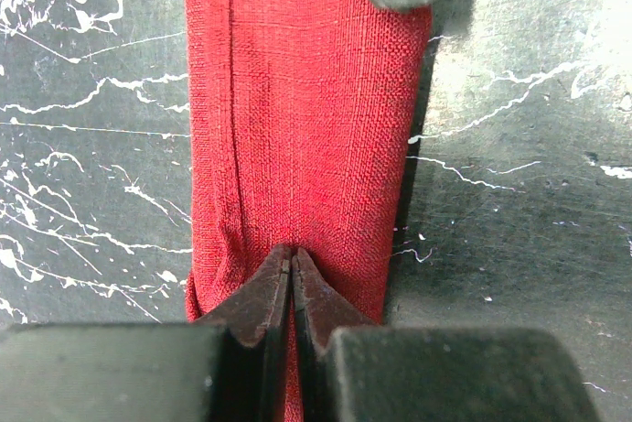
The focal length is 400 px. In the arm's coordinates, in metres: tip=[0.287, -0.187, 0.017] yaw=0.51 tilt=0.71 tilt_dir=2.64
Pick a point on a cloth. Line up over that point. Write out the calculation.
Cloth: at (305, 58)
Going straight down, the gripper lands at: (300, 245)
Gap right in the image ≈ 0.007 m
Gap up in the image ≈ 0.068 m
Image right, in the arm's axes = (cos(yaw), sin(yaw)) = (cos(0.51), sin(0.51)) = (0.873, 0.488)
Image up, in the arm's axes = (-sin(yaw), cos(yaw)) = (-0.488, 0.873)
Move = gap right * image right + gap up * image up = 0.007 * (0.873, 0.488) + 0.068 * (-0.488, 0.873) = (-0.027, 0.063) m
New position = tip + move = (0.287, -0.187) + (-0.027, 0.063) = (0.260, -0.124) m
Distance to move = sqrt((-0.027)^2 + 0.063^2) = 0.069 m
Already lined up (within 0.02 m)? 0.069 >= 0.02, so no
